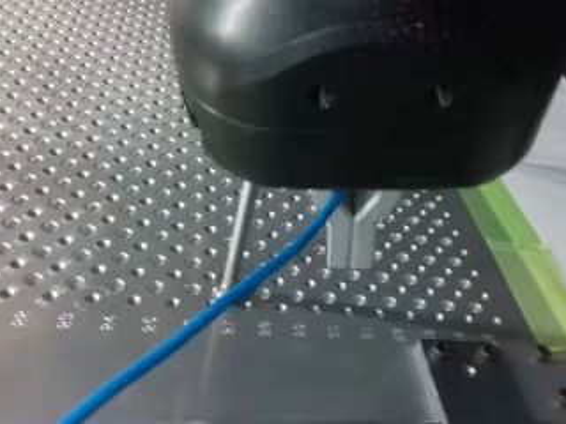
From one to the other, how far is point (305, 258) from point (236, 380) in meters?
0.101

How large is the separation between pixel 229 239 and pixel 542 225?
0.261 metres

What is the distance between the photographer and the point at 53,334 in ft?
0.863

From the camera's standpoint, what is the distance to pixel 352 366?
285 millimetres

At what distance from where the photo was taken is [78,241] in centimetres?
31.0

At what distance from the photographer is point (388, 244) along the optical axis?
368mm

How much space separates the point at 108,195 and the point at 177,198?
4.2cm

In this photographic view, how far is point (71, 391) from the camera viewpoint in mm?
243

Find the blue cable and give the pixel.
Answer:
(195,325)

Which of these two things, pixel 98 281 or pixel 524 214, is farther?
pixel 524 214

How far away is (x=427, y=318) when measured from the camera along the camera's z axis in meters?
0.323

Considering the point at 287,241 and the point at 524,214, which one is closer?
the point at 287,241

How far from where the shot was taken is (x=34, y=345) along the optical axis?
0.257m

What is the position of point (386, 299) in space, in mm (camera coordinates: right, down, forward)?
(64, 55, 330)

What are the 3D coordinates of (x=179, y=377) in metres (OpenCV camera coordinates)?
(-0.050, 0.080, 0.259)

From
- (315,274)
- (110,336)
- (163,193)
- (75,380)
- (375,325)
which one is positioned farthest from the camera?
(163,193)

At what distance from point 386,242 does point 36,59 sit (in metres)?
0.312

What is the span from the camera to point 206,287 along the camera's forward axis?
305 mm
